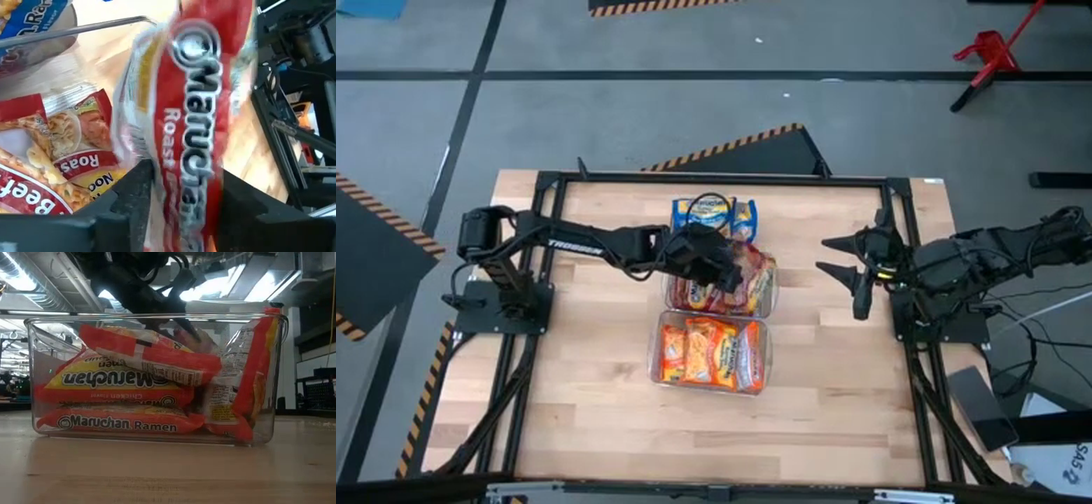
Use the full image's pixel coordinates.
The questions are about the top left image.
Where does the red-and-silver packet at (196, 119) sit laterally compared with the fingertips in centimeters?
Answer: right: 0.3 centimetres
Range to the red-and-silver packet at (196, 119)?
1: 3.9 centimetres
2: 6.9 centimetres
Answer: 2: 6.9 centimetres
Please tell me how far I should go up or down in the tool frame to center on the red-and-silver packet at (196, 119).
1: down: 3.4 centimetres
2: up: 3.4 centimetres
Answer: 2: up: 3.4 centimetres
